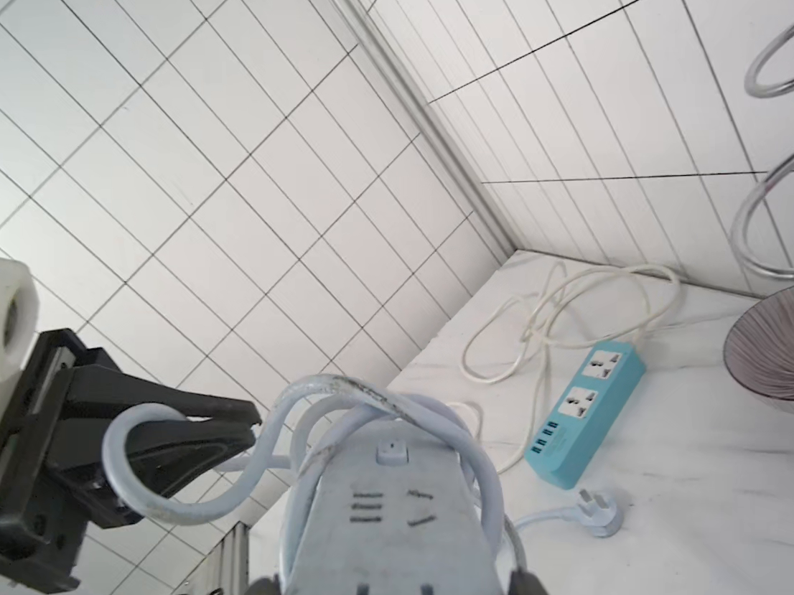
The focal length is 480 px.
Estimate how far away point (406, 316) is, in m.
0.928
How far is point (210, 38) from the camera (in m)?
0.731
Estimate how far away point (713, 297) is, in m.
0.530
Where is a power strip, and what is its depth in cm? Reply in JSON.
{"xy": [580, 418], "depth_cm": 49.8}
